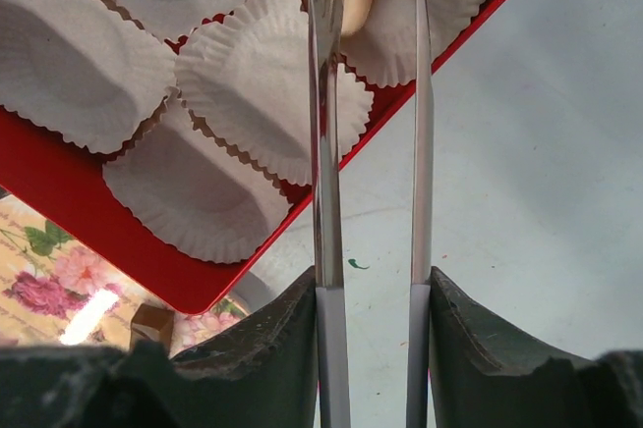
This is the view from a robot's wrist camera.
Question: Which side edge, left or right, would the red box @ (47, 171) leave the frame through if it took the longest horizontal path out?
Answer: Right

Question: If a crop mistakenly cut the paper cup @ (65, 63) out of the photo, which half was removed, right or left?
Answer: Left

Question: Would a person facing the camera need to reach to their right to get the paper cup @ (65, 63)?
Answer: Yes

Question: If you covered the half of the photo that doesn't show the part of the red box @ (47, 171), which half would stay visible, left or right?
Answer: Left

